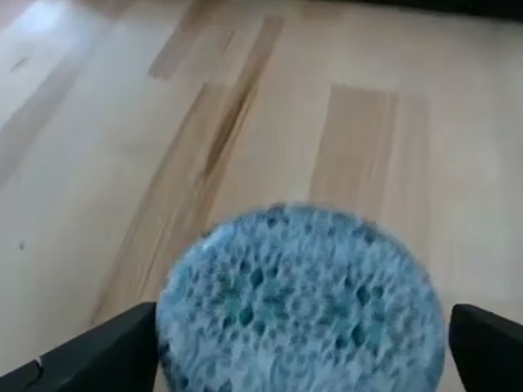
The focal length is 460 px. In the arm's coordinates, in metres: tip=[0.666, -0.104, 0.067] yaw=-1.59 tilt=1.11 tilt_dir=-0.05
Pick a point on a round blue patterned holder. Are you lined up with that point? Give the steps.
Round blue patterned holder: at (297, 344)
Spot straight below the gripper: (308, 322)
Offset right in the image ≈ -0.005 m
Offset up in the image ≈ -0.014 m
Image right, in the arm's axes = (cos(yaw), sin(yaw)) = (cos(-1.59), sin(-1.59)) = (-0.019, -1.000)
Image up, in the arm's axes = (-sin(yaw), cos(yaw)) = (1.000, -0.019)
Move = offset right × image right + offset up × image up = -0.005 × (-0.019, -1.000) + (-0.014) × (1.000, -0.019) = (-0.014, 0.005) m
New position = tip + move = (0.666, -0.104) + (-0.014, 0.005) = (0.652, -0.099) m
Distance to move = √((-0.014)² + 0.005²) = 0.015 m
Lined up (within 0.02 m)? 0.015 < 0.02, so yes
